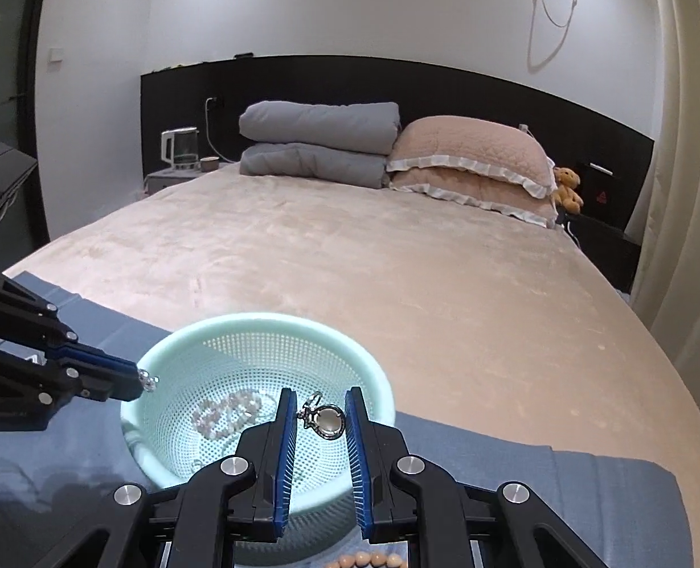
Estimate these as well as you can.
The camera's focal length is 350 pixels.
Q: What distance is point <578, 338> from the camera at? (in cm) Digits only.
A: 49.6
Q: Point <316, 153> — depth? (in cm) Digits only.
A: 126.8
Q: Could you estimate how far point <22, 250> is from the camera? (in cm) Digits only.
A: 118.4
Q: Please tell me the depth of point <271, 91> as seen from the camera. (in cm) Digits only.
A: 157.9
Q: How far into the scene is point <16, 299>, counting from the camera? (in cm) Digits only.
A: 13.1
